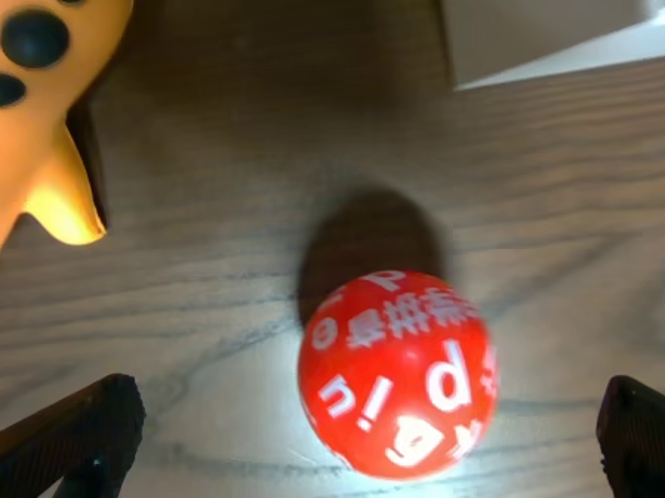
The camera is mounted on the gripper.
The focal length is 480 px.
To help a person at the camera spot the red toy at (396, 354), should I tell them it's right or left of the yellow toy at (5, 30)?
right
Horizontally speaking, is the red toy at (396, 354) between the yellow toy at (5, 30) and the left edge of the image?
no
